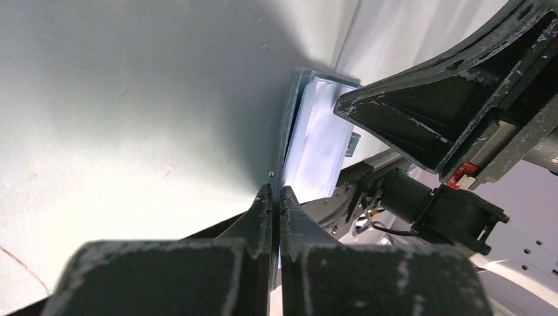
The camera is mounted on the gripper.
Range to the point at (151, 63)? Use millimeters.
106 millimeters
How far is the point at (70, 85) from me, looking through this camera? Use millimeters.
90 millimeters
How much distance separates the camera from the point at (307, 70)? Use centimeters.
17.4 centimeters
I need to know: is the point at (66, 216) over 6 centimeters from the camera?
Yes
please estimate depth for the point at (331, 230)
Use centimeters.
35.7 centimeters
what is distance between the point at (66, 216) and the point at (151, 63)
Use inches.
2.7 inches
